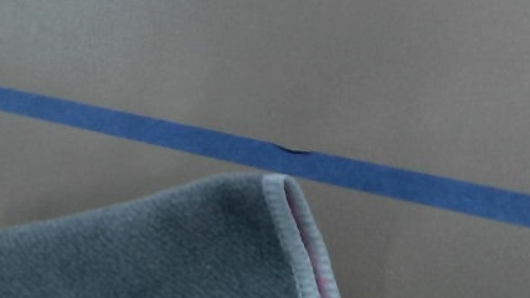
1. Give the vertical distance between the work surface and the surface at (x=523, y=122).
Its height is 0 mm.
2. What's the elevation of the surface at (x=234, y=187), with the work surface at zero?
It's 21 mm up.
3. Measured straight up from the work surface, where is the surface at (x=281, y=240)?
It's 16 mm up.
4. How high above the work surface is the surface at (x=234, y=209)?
It's 19 mm up.
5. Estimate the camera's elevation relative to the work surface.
The camera is at 181 mm.
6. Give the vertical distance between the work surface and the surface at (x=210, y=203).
It's 21 mm up.
